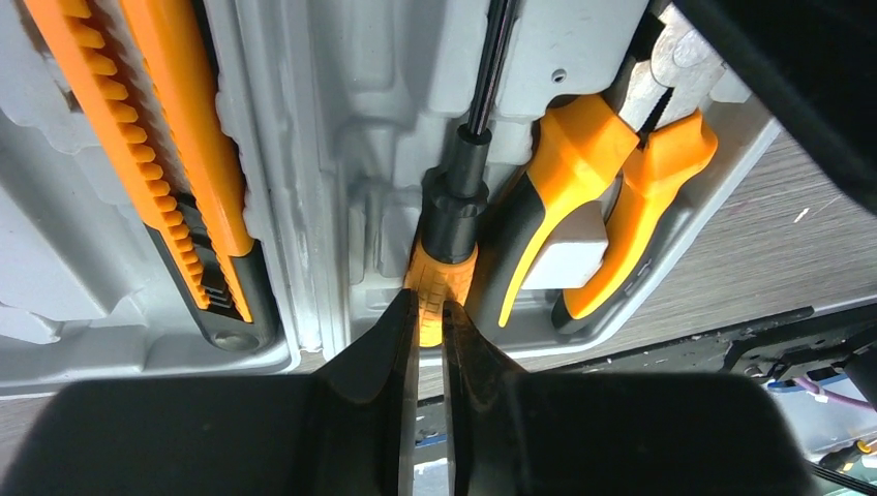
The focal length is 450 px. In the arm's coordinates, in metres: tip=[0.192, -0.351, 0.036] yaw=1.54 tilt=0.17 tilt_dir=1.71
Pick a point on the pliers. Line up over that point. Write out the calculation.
Pliers: at (631, 131)
Going straight down, the gripper lands at: (428, 302)
Error right in the picture ≈ 0.049 m
Error up in the picture ≈ 0.064 m
Picture right, in the arm's axes = (cos(yaw), sin(yaw)) = (cos(1.54), sin(1.54)) = (0.031, 1.000)
Picture up, in the arm's axes = (-sin(yaw), cos(yaw)) = (-1.000, 0.031)
Move = error right * picture right + error up * picture up = 0.049 * (0.031, 1.000) + 0.064 * (-1.000, 0.031) = (-0.062, 0.051) m
New position = tip + move = (0.192, -0.351) + (-0.062, 0.051) = (0.130, -0.300) m
Length of the move = sqrt((-0.062)^2 + 0.051^2) = 0.080 m
Lined up before the move (within 0.02 m)? 0.080 >= 0.02, so no
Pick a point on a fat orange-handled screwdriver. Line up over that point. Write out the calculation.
Fat orange-handled screwdriver: at (455, 191)
Going straight down, the gripper lands at: (428, 302)
Error right in the picture ≈ 0.008 m
Error up in the picture ≈ 0.046 m
Picture right, in the arm's axes = (cos(yaw), sin(yaw)) = (cos(1.54), sin(1.54)) = (0.031, 1.000)
Picture up, in the arm's axes = (-sin(yaw), cos(yaw)) = (-1.000, 0.031)
Move = error right * picture right + error up * picture up = 0.008 * (0.031, 1.000) + 0.046 * (-1.000, 0.031) = (-0.046, 0.009) m
New position = tip + move = (0.192, -0.351) + (-0.046, 0.009) = (0.146, -0.342) m
Length of the move = sqrt((-0.046)^2 + 0.009^2) = 0.047 m
Lined up before the move (within 0.02 m)? 0.047 >= 0.02, so no
